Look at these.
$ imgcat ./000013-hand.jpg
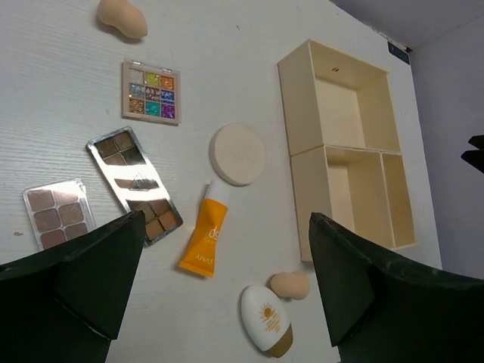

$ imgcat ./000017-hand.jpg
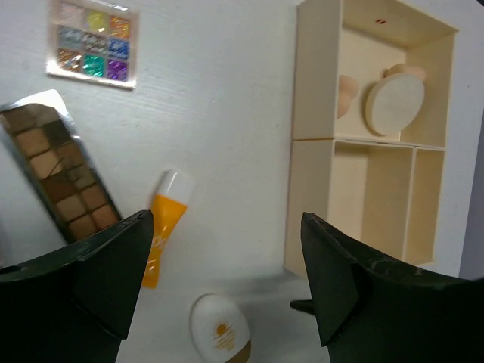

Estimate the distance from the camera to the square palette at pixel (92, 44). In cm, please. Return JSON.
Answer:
{"result_cm": 25.6}
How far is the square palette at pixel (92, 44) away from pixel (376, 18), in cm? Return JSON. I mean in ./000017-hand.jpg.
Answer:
{"result_cm": 34.0}
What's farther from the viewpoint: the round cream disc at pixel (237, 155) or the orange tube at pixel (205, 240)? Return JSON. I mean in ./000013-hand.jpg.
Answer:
{"result": "round cream disc"}
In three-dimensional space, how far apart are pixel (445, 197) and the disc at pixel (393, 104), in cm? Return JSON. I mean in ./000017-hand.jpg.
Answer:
{"result_cm": 27.7}
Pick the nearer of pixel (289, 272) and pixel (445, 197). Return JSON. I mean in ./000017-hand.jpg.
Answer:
{"result": "pixel (289, 272)"}
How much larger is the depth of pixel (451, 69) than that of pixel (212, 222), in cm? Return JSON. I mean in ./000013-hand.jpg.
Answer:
{"result_cm": 42.3}
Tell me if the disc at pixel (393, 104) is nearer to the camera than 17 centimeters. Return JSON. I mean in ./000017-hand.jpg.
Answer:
{"result": false}
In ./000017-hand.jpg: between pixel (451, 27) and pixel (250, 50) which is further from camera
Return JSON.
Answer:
{"result": "pixel (451, 27)"}
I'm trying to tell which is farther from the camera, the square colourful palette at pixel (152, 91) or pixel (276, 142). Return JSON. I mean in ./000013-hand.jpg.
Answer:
{"result": "pixel (276, 142)"}
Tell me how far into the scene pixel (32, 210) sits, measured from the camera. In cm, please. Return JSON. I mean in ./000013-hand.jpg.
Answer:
{"result_cm": 27.7}
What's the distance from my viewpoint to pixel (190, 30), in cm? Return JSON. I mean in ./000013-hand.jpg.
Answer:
{"result_cm": 41.4}
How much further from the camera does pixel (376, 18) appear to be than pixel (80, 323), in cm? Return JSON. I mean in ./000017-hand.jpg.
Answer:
{"result_cm": 29.4}
